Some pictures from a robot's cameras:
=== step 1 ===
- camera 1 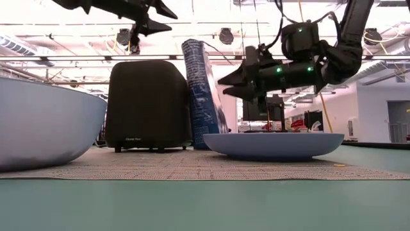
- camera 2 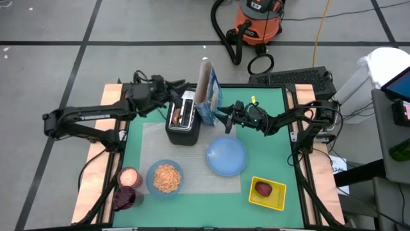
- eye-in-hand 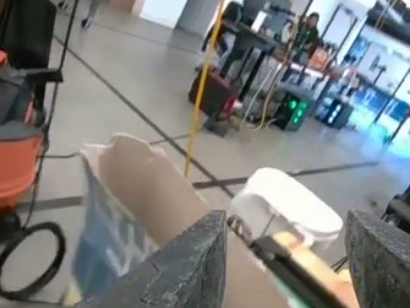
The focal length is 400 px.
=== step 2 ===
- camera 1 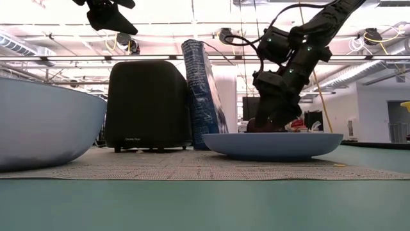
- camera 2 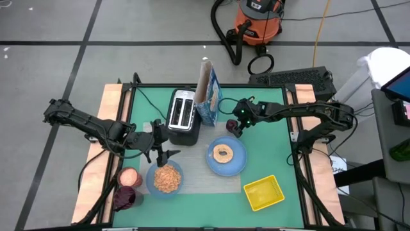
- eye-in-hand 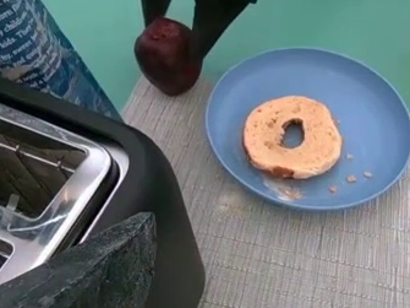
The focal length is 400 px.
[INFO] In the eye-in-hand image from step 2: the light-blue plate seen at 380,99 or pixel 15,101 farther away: The light-blue plate seen at 380,99.
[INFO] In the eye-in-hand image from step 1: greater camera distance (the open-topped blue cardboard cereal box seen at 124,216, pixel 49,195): Pixel 49,195.
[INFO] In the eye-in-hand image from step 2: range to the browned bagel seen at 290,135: 0.38 m.
